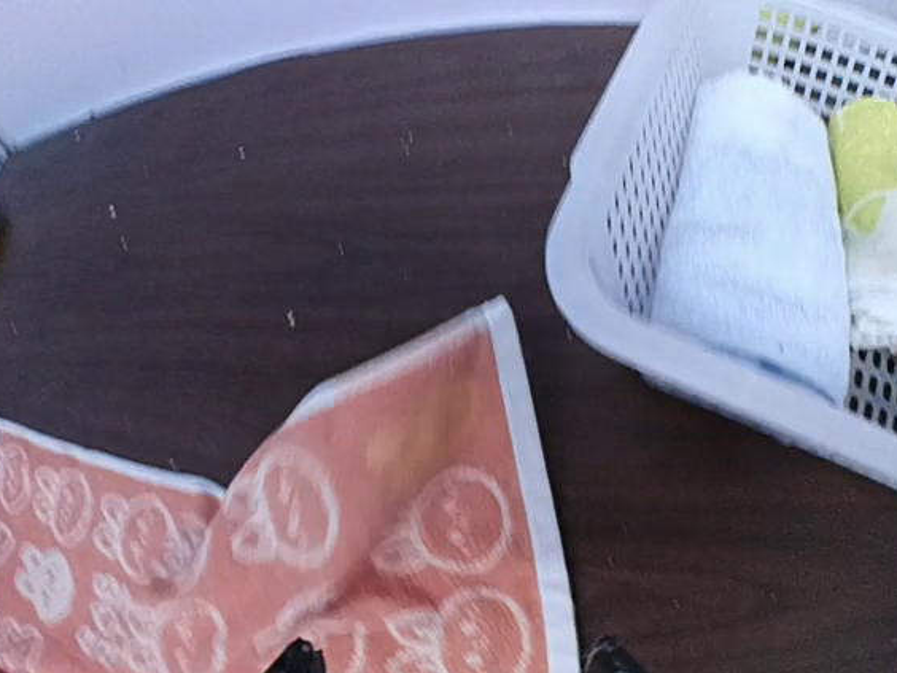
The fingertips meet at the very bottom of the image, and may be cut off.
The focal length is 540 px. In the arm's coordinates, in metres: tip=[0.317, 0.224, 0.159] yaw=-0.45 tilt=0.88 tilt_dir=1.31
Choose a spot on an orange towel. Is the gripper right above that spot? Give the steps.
Orange towel: pixel (112, 597)
Where the gripper would land: (525, 636)
Gap right in the picture ≈ -0.241 m
Gap up in the picture ≈ 0.008 m
Picture right, in the arm's axes = (cos(yaw), sin(yaw)) = (cos(-0.45), sin(-0.45)) = (0.900, -0.435)
Picture up, in the arm's axes = (-sin(yaw), cos(yaw)) = (0.435, 0.900)
Move = gap right · picture right + gap up · picture up = -0.241 · (0.900, -0.435) + 0.008 · (0.435, 0.900) = (-0.213, 0.112) m
Target = tip + move = (0.317, 0.224) + (-0.213, 0.112) = (0.104, 0.336) m
Length of the move = √((-0.213)² + 0.112²) = 0.241 m
Lined up (within 0.02 m)? 0.241 ≥ 0.02, so no
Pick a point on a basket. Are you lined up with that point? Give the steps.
Basket: pixel (837, 54)
Where the gripper would land: (525, 636)
Gap right in the picture ≈ 0.218 m
Gap up in the picture ≈ 0.263 m
Picture right, in the arm's axes = (cos(yaw), sin(yaw)) = (cos(-0.45), sin(-0.45)) = (0.900, -0.435)
Picture up, in the arm's axes = (-sin(yaw), cos(yaw)) = (0.435, 0.900)
Move = gap right · picture right + gap up · picture up = 0.218 · (0.900, -0.435) + 0.263 · (0.435, 0.900) = (0.311, 0.142) m
Target = tip + move = (0.317, 0.224) + (0.311, 0.142) = (0.628, 0.366) m
Length of the move = √(0.311² + 0.142²) = 0.342 m
Lined up (within 0.02 m)? 0.342 ≥ 0.02, so no
